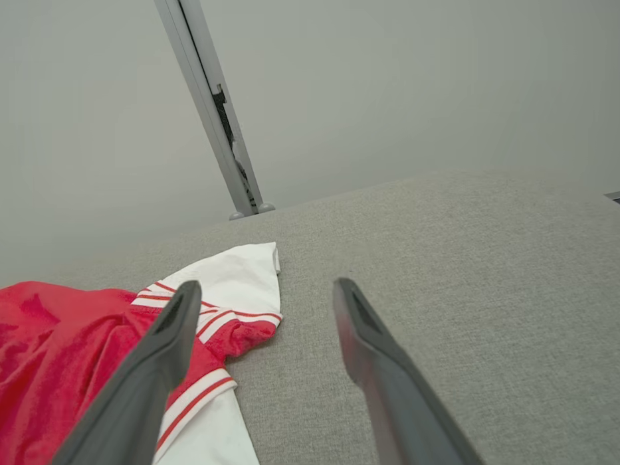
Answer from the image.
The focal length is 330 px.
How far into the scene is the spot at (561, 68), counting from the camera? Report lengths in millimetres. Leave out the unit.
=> 678
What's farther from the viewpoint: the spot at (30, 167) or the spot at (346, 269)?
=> spot at (30, 167)
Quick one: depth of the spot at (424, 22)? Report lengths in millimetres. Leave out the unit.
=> 620
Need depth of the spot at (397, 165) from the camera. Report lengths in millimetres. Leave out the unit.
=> 756
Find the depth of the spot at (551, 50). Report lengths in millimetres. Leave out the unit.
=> 661
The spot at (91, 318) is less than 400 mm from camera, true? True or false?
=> True
